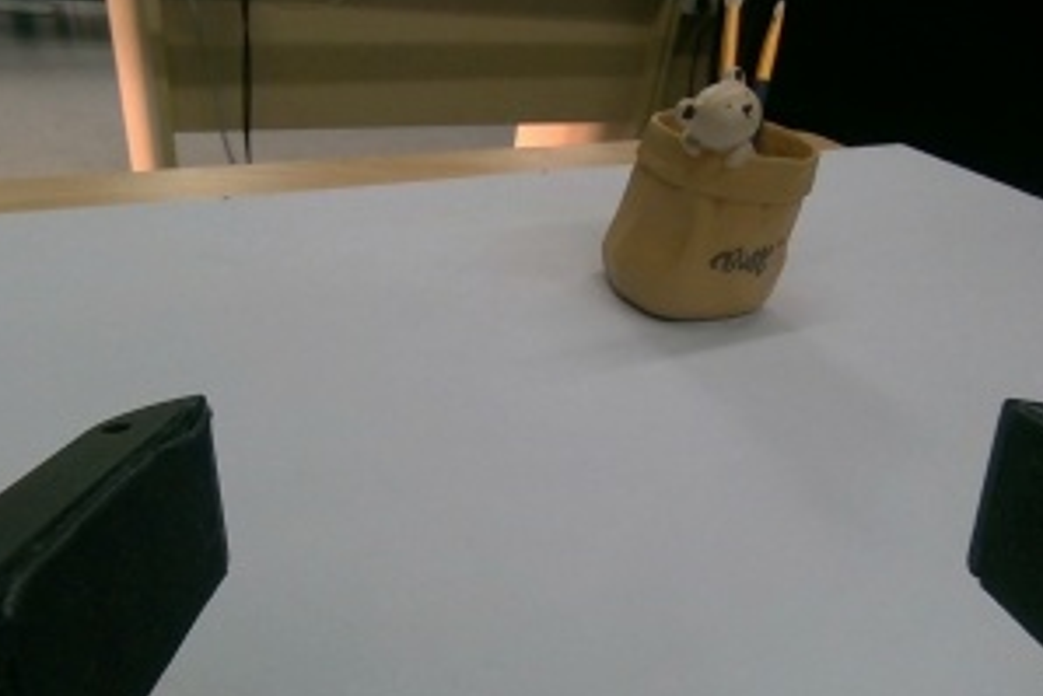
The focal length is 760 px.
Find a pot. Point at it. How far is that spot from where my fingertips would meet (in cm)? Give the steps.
Where the fingertips would meet: at (585, 422), depth ≈ 11.2 cm
Pot: at (712, 229), depth ≈ 32.0 cm
Forward = object depth − fingertip depth = 32.0 − 11.2 = 20.8 cm
Right of the fingertips ≈ 7.2 cm
Down from the fingertips ≈ -7.8 cm
Distance = √(forward² + right² + down²) = √(20.8² + 7.2² + (-7.8)²) = 23.4 cm
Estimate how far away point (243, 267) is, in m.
0.332
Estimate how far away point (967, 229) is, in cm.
52.0
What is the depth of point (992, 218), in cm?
54.5
